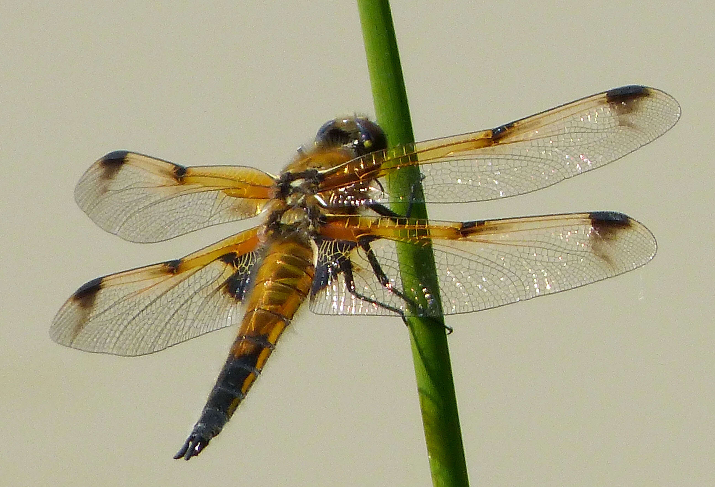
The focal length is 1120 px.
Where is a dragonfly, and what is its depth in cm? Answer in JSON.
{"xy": [350, 235], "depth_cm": 11.4}
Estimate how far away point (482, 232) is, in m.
0.109
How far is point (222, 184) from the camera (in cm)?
12.2
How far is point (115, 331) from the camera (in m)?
0.116
